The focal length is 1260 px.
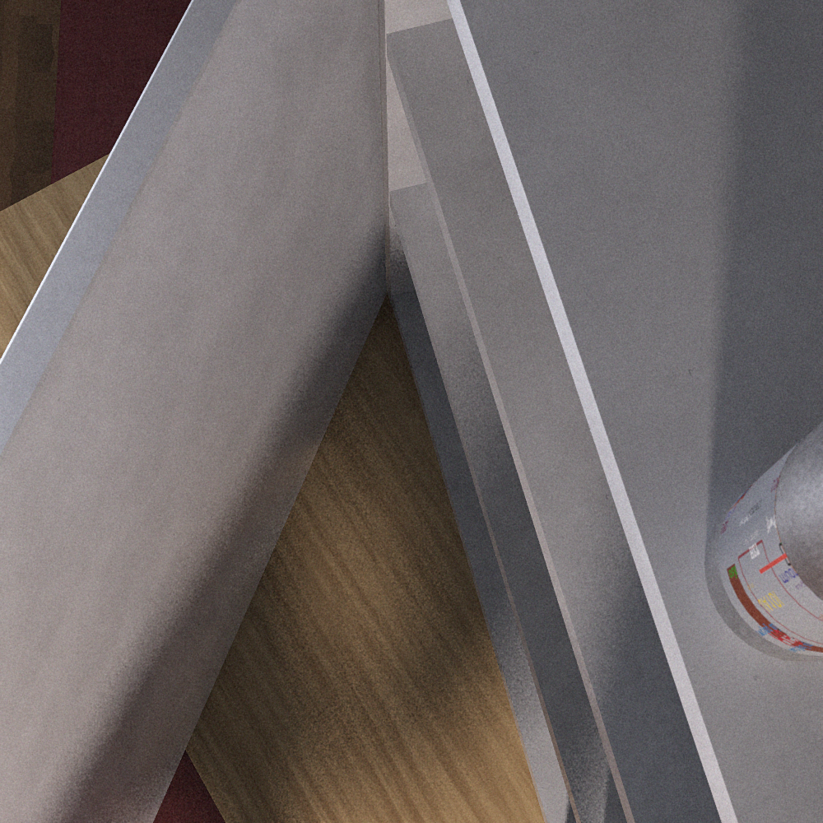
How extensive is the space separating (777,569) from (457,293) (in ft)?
1.361

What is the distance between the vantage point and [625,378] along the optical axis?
0.346 meters

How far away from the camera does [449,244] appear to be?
52.7 cm

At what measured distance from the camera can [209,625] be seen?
68.9 centimetres

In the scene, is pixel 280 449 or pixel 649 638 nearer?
pixel 649 638

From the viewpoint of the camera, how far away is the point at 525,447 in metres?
0.494

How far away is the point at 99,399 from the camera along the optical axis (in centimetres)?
39.2

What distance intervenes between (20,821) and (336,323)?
33.1 centimetres

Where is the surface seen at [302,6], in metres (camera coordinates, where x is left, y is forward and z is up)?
(0.038, 0.441, 0.142)

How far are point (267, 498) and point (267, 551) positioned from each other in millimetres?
72

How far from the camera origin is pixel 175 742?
72.1cm

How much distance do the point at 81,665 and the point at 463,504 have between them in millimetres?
350

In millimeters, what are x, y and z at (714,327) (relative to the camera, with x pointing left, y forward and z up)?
(-84, 350, 23)

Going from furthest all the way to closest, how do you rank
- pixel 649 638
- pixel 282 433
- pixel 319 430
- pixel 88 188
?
pixel 88 188 > pixel 319 430 > pixel 282 433 > pixel 649 638

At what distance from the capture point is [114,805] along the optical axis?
629mm

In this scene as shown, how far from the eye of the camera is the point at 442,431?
80.4 centimetres

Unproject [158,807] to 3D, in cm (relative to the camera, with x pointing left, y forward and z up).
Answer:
(15.0, 74.5, -23.4)

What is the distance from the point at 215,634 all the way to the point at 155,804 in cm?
11.1

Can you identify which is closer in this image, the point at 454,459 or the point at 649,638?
the point at 649,638

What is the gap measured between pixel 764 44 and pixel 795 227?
0.197ft

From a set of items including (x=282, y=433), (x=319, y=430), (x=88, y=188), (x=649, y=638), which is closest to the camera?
(x=649, y=638)

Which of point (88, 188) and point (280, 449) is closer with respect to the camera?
point (280, 449)

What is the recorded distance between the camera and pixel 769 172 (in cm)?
36.5
